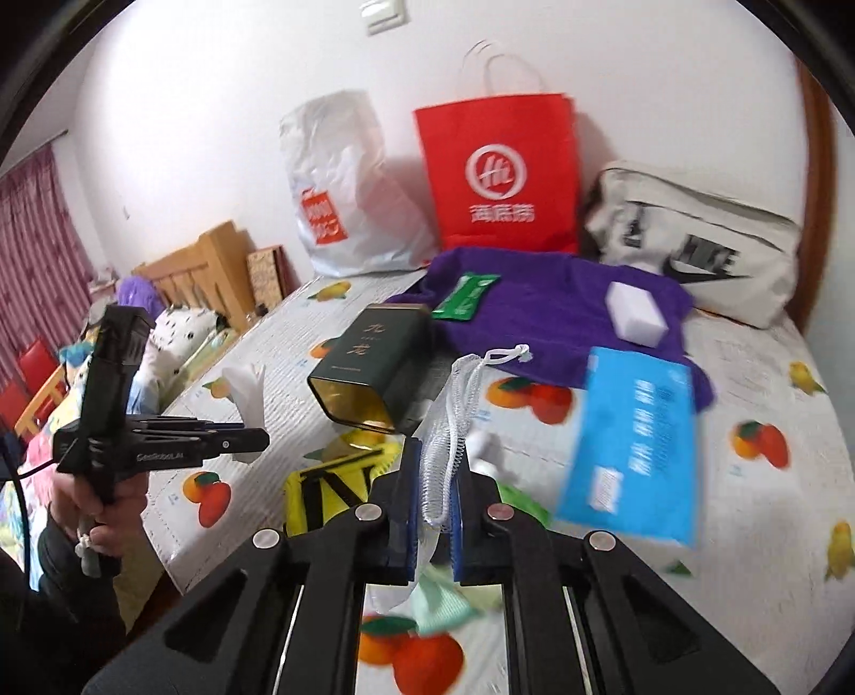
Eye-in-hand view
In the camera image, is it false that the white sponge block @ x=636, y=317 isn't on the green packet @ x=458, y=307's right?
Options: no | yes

yes

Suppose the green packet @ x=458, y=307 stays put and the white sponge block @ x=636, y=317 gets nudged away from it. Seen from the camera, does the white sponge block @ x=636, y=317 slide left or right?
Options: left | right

right

